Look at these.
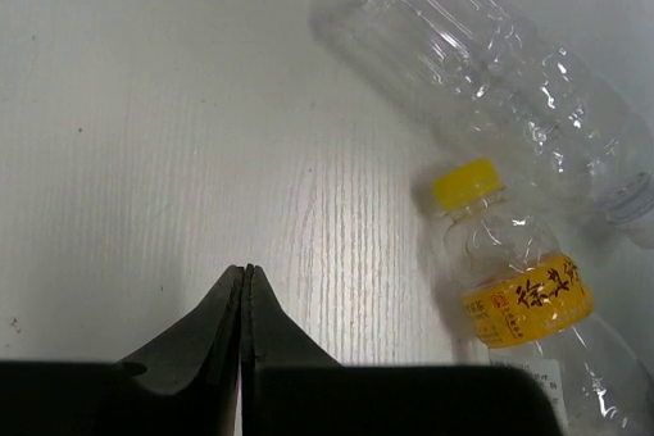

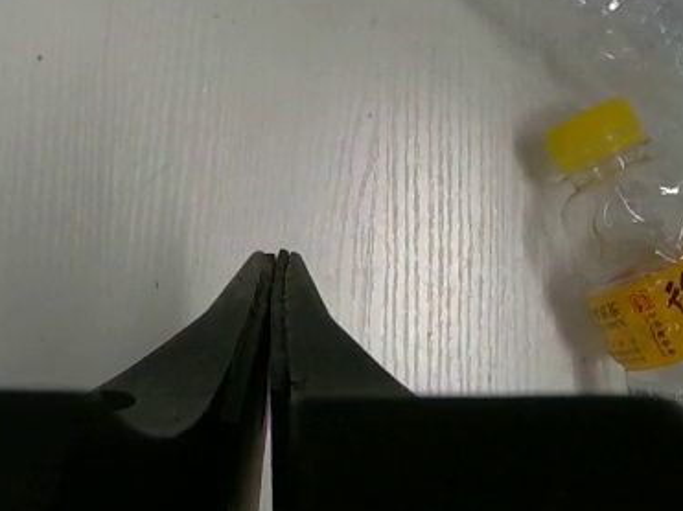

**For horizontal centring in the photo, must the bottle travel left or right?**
Left.

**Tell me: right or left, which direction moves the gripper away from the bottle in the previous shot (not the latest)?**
Left.

